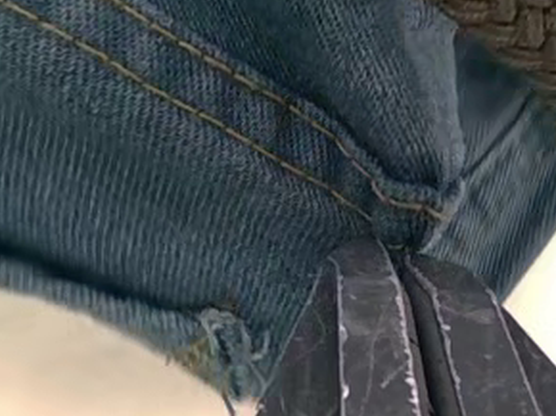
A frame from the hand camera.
Compute the depth of the point at x=459, y=4 in camera coordinates. Use millimetres. A rough figure will do.
=> Approximately 90 mm.
Compute the depth of the point at x=480, y=37 in camera coordinates. Use millimetres. A rough figure will do.
=> Approximately 93 mm.
Compute the depth of the point at x=215, y=112 in camera coordinates. Use millimetres. A rough figure will do.
=> Approximately 96 mm.
Compute the depth of the point at x=549, y=238 in camera coordinates. Use millimetres. A rough figure will do.
=> Approximately 127 mm.
Compute the depth of the point at x=121, y=98 in camera coordinates. Use millimetres. A rough figure will do.
=> Approximately 93 mm.
Compute the depth of the point at x=514, y=27 in camera coordinates. Use millimetres. A rough figure will do.
=> Approximately 89 mm.
Estimate depth: the point at x=401, y=183. Use millimetres. A rough figure will do.
=> Approximately 101 mm.
The point at x=215, y=112 and the point at x=549, y=238: distance? Use millimetres. A rough figure will do.
=> Approximately 65 mm.
